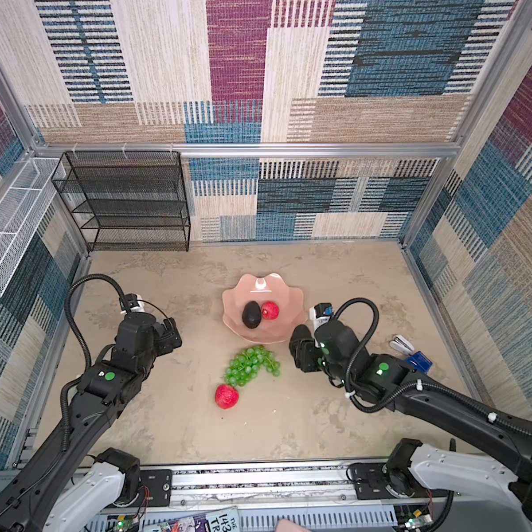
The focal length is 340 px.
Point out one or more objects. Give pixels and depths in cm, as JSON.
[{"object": "black wire shelf rack", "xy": [118, 205], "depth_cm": 114.1}, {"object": "green fake grape bunch", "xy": [245, 365], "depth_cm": 88.8}]
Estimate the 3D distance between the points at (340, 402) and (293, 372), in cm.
13.7
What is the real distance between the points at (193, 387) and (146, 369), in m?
0.317
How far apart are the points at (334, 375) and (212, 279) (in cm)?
58.7
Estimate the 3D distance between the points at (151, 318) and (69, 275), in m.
0.701
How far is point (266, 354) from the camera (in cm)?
92.1
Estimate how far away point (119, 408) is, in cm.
54.5
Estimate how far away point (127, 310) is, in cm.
66.9
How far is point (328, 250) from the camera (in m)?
1.219
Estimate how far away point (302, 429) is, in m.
0.829
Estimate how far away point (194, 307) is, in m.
1.061
